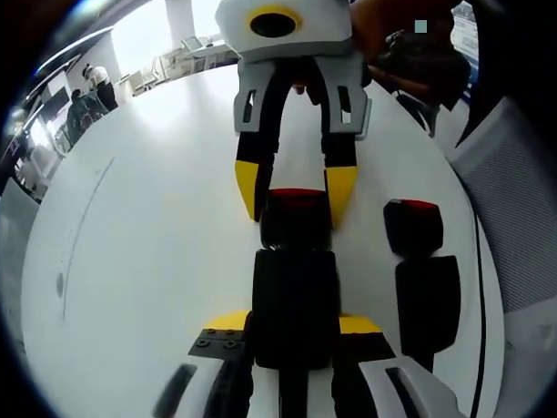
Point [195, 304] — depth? 0.128 m
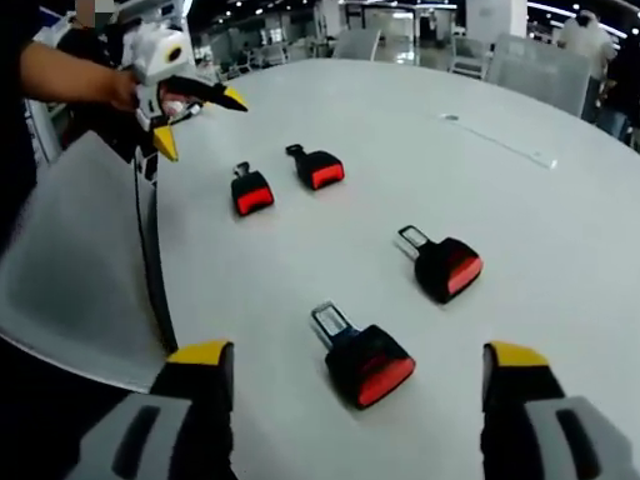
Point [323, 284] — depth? 0.240 m
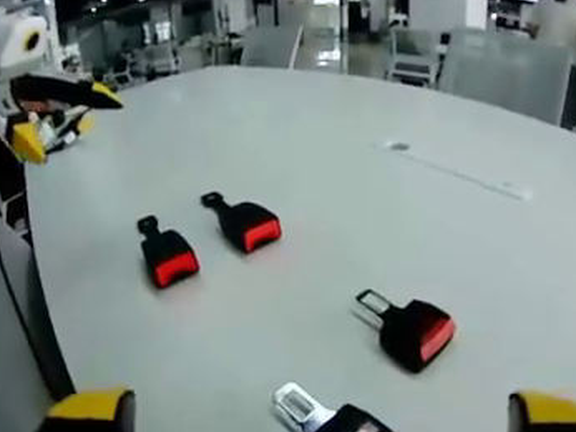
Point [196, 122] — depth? 0.849 m
